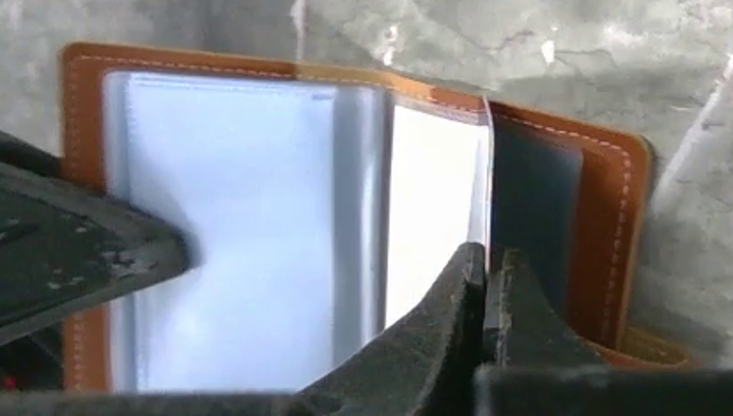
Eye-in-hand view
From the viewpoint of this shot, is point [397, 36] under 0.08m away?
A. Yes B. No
B
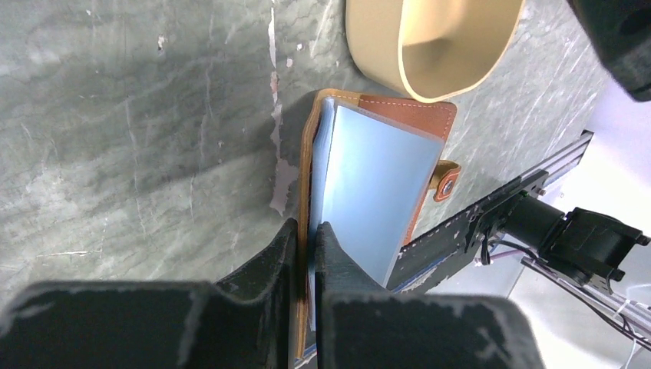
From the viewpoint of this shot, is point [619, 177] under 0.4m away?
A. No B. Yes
A
